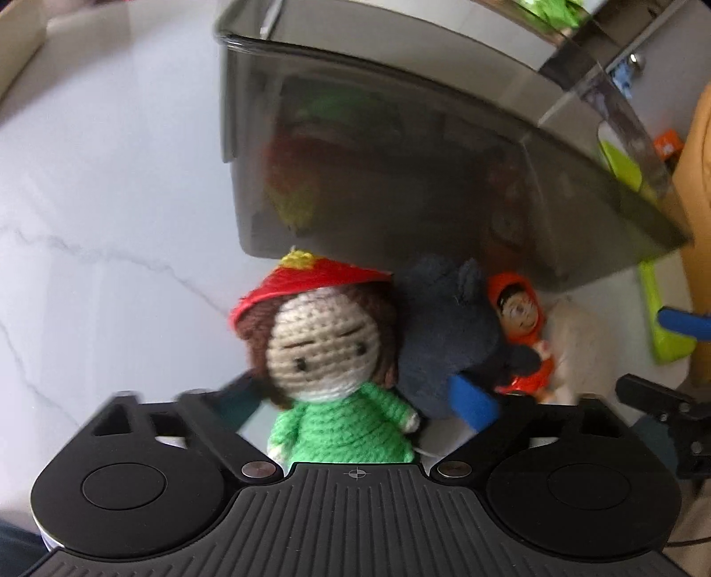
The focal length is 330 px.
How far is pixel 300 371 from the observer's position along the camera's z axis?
118 mm

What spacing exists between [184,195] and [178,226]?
0.068 ft

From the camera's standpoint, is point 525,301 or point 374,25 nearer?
point 525,301

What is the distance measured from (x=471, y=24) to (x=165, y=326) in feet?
5.72

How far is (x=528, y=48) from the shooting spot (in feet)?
3.89

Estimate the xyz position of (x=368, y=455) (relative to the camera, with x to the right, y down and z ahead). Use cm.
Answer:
(0.5, 6.6, 12.7)

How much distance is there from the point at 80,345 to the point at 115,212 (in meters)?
0.08

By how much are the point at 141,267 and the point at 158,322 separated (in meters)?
0.03

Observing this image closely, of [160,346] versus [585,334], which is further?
[585,334]

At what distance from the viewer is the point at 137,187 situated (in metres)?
0.17

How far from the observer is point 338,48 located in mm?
237

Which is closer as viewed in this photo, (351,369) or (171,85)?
(351,369)

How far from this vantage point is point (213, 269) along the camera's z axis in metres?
0.17

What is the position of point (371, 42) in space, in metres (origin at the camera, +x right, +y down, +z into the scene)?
(0.014, -0.248, 0.254)

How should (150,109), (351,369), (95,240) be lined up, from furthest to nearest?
(150,109)
(95,240)
(351,369)

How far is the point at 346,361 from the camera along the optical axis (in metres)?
0.12

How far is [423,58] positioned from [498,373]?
1.016 ft

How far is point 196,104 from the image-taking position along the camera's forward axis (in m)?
0.19

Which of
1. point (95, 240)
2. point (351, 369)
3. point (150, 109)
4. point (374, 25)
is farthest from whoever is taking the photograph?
point (374, 25)

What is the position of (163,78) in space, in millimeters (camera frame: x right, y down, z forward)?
(-158, -178, 191)

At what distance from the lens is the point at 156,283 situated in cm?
15.9

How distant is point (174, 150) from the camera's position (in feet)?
0.59

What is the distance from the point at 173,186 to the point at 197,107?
2.89 inches
